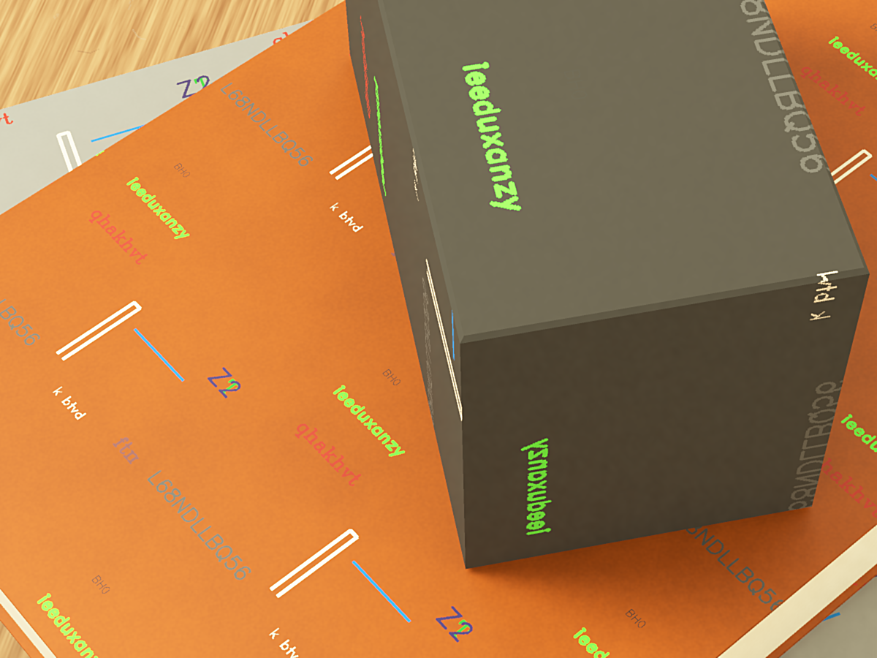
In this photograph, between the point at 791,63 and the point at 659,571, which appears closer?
the point at 659,571

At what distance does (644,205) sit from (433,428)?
0.083 m

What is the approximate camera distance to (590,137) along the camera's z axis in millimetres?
343

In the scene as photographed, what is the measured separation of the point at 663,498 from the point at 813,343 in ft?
0.158

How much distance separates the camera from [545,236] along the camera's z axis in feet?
1.088

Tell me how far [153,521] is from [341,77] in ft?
0.375

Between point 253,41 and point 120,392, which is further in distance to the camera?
point 253,41

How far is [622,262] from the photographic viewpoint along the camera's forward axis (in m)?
0.328

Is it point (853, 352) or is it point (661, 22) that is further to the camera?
point (853, 352)

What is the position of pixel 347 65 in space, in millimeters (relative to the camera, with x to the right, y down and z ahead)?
(-20, -57, 453)

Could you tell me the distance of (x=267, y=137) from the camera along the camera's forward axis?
442mm

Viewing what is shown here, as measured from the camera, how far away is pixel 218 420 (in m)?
0.402

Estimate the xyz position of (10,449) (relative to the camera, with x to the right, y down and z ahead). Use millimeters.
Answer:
(-82, 23, 399)

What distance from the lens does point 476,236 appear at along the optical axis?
33.2 centimetres

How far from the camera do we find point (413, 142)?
34.4 cm

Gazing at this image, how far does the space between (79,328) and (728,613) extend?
0.140m

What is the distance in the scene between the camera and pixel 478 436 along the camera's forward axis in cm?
34.4
